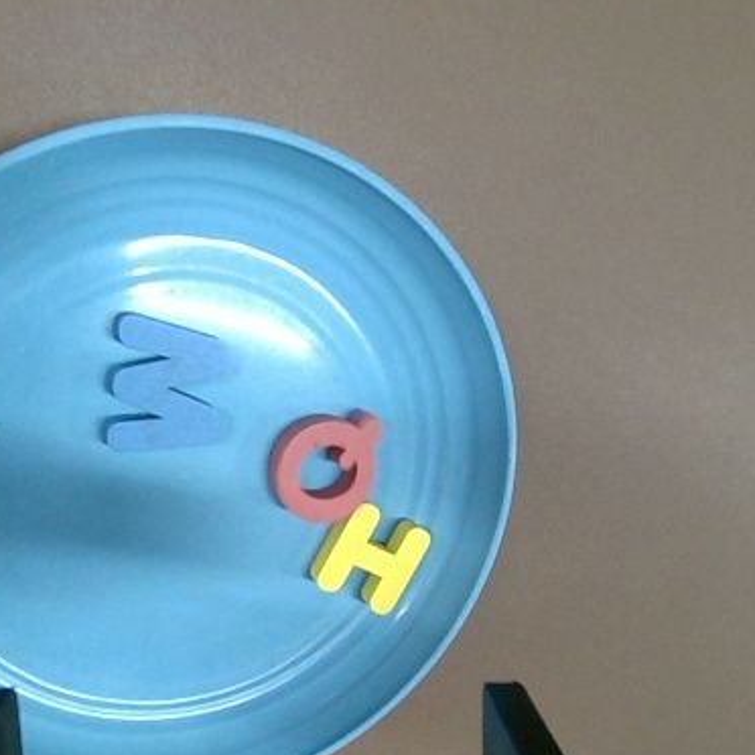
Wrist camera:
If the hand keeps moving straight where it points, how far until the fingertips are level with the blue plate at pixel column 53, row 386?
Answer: Around 2.2 in forward.
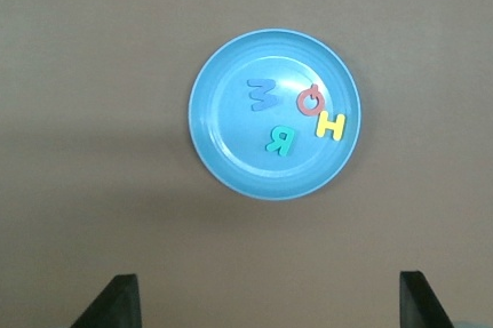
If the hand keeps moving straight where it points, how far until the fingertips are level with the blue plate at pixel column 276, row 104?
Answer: Around 14.6 in forward.
